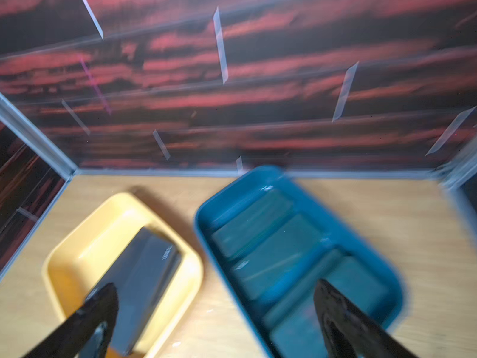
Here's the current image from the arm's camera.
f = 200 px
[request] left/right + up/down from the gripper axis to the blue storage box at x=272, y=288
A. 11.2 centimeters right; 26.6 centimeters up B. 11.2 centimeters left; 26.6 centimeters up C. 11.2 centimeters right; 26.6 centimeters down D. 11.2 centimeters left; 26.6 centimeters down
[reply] C.
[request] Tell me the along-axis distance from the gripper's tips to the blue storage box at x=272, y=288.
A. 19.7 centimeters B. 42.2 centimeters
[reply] A.
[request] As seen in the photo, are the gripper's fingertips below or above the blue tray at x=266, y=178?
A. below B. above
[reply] A.
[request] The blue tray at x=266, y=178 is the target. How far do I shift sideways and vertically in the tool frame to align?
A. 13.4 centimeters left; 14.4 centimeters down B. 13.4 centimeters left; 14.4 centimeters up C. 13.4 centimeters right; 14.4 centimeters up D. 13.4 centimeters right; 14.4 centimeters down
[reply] D.
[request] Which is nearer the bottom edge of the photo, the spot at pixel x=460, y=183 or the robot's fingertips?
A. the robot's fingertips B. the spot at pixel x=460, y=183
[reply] A.
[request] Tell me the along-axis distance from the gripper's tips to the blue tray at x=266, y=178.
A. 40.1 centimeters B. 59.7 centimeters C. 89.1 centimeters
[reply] A.
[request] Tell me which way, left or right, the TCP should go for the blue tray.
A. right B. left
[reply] A.
